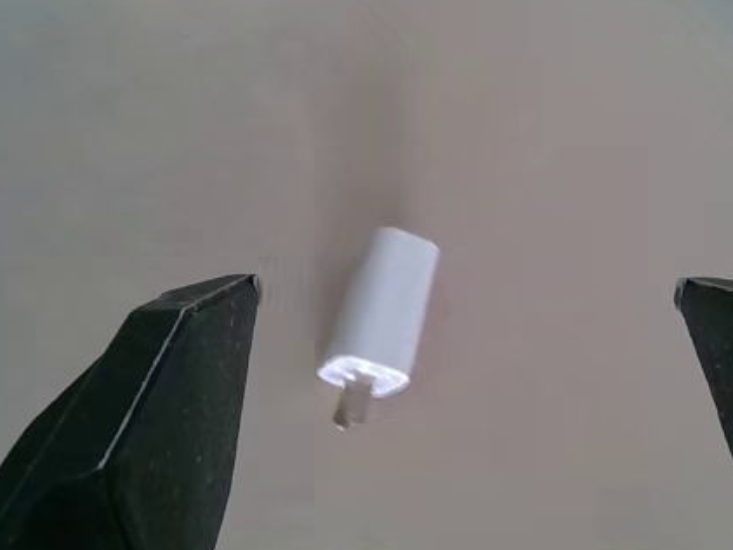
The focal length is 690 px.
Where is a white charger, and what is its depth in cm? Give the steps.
Location: (374, 349)
Edges: (344, 427), (415, 237)
Size in pixels = √((415 - 344)² + (427 - 237)²) = 203 px
Real size ≈ 6.8 cm
Depth = focal length × real size / size in pixels = 690 × 6.8 / 203 = 23.1 cm
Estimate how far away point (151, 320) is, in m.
0.074
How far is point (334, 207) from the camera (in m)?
0.255
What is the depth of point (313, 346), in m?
0.232
